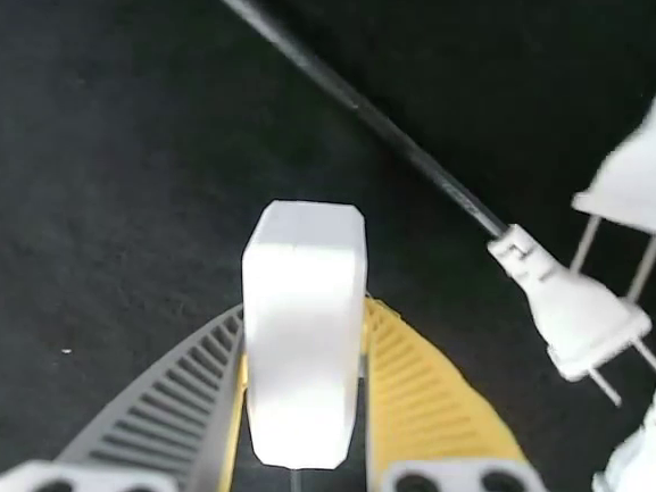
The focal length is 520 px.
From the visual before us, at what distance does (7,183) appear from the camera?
0.13m

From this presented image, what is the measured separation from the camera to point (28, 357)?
0.15 m

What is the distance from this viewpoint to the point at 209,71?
0.12m

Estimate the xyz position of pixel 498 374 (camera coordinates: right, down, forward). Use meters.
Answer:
(0.049, 0.037, 0.152)

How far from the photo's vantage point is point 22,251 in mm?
142

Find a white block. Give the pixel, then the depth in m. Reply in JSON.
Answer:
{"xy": [304, 253], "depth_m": 0.095}

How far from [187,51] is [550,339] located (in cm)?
11.5

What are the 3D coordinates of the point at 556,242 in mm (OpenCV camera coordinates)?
(58, -1, 136)

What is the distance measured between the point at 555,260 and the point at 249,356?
0.264 feet

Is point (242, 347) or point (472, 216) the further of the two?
point (472, 216)

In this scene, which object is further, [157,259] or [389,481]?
[157,259]

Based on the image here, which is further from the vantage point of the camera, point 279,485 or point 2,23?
point 279,485

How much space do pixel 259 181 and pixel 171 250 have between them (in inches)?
1.26

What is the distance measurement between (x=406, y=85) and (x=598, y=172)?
5.2 cm

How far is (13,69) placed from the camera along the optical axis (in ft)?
0.41

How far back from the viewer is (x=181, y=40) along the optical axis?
0.397 feet

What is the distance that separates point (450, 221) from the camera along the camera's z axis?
0.14 meters

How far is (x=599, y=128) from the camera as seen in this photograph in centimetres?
12.6
